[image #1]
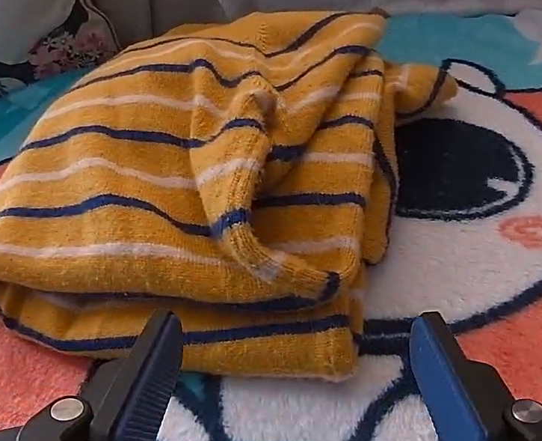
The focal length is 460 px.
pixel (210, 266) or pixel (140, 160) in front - pixel (210, 266)
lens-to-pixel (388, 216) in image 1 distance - 20.1 centimetres
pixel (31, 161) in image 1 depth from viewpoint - 21.7 centimetres
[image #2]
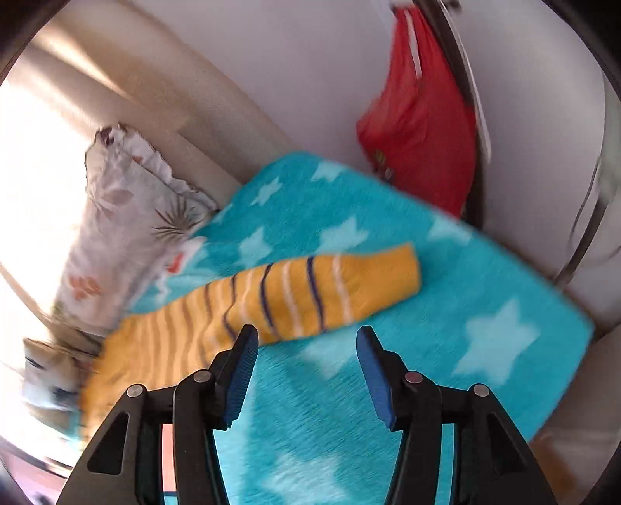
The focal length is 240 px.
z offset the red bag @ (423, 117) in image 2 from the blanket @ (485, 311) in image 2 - 17.1 centimetres
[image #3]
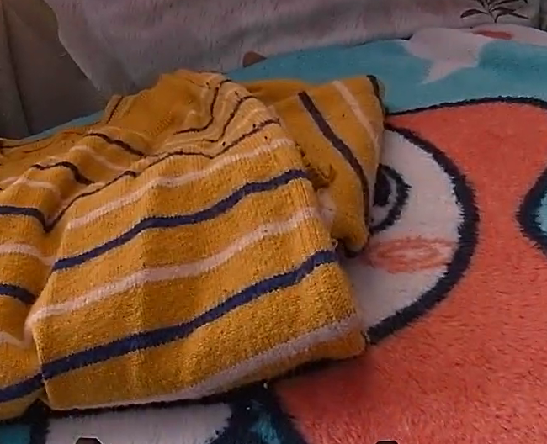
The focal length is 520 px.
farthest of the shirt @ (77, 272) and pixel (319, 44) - pixel (319, 44)
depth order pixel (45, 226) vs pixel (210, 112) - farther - pixel (210, 112)
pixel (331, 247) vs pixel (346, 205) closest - pixel (331, 247)
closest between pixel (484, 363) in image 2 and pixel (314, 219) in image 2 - pixel (484, 363) in image 2
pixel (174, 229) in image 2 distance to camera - 37.9 centimetres
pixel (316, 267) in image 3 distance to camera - 15.1 centimetres
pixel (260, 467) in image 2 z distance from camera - 14.1 centimetres
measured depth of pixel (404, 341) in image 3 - 16.7 centimetres
